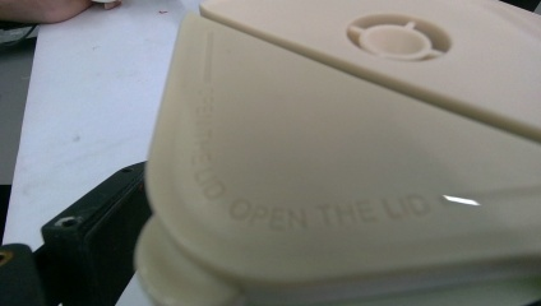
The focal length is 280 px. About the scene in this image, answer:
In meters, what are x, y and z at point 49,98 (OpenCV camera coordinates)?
(-0.196, -0.048, 0.244)

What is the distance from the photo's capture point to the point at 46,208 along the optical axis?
0.170 metres

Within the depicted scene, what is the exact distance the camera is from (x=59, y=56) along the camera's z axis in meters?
0.291

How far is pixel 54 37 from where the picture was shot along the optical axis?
32.0 centimetres

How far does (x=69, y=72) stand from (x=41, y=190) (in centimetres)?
14.7

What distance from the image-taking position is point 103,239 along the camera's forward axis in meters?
0.063

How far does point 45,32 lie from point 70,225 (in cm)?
38.5

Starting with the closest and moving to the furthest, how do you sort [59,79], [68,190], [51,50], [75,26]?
[68,190]
[59,79]
[51,50]
[75,26]

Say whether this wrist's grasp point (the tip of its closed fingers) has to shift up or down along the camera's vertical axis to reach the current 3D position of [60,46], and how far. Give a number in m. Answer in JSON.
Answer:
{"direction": "up", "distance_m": 0.125}

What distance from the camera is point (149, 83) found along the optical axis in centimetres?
25.3

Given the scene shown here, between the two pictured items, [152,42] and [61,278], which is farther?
[152,42]

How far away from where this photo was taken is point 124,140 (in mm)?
206

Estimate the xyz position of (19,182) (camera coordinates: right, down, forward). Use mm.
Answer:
(-167, 20, 184)

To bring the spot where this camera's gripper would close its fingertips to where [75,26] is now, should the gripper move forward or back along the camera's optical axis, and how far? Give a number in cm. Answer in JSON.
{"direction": "forward", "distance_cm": 22.6}

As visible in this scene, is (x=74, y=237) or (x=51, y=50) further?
(x=51, y=50)

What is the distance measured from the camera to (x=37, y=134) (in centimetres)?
21.4

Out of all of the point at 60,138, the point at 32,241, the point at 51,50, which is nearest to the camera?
the point at 32,241

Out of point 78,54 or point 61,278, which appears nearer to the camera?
point 61,278

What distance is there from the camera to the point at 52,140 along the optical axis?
0.686ft

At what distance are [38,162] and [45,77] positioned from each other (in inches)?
4.74

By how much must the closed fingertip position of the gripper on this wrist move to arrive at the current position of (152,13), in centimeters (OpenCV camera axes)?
(-16.0, -18.6, 24.3)

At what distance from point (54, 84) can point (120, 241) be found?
26.5cm

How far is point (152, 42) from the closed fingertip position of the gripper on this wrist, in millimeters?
268

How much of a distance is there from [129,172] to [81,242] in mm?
30

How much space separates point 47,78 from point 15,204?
0.491 feet

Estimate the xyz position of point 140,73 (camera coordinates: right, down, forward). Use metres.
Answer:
(-0.124, -0.076, 0.265)

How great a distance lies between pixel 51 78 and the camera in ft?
0.869
